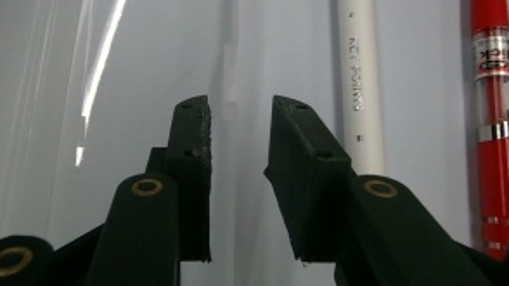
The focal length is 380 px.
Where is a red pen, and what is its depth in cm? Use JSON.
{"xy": [506, 200], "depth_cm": 12.2}
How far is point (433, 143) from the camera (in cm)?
13.7
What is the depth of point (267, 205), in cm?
13.6
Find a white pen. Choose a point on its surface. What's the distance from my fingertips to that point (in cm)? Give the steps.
Where the fingertips would meet: pixel (239, 127), depth ≈ 11.4 cm
White pen: pixel (362, 97), depth ≈ 13.4 cm
Forward = object depth - fingertip depth = 13.4 - 11.4 = 2.0 cm
Right of the fingertips ≈ 4.6 cm
Down from the fingertips ≈ -0.9 cm
Distance = √(forward² + right² + down²) = √(2.0² + 4.6² + (-0.9)²) = 5.1 cm
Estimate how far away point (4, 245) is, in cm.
5.9
